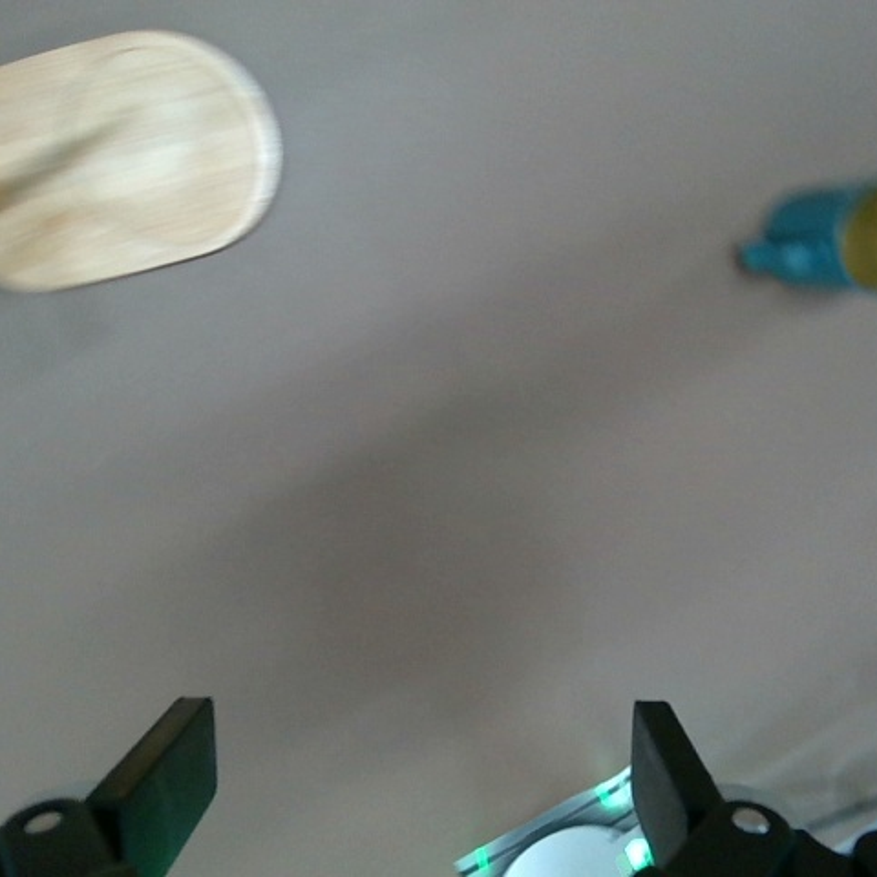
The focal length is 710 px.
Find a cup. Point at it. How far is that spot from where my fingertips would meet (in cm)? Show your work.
Where the fingertips would meet: pixel (427, 713), depth: about 16.4 cm
Cup: pixel (861, 236), depth: about 53.2 cm
Forward = object depth - fingertip depth = 53.2 - 16.4 = 36.8 cm
Right of the fingertips: about 30.5 cm
Down from the fingertips: about -22.1 cm
Straight-line distance = sqrt(forward^2 + right^2 + down^2) = sqrt(36.8^2 + 30.5^2 + (-22.1)^2) = 52.7 cm
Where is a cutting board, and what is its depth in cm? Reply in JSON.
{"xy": [176, 178], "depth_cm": 45.9}
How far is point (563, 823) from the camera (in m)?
0.69
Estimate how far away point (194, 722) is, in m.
0.14
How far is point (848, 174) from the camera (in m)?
0.57
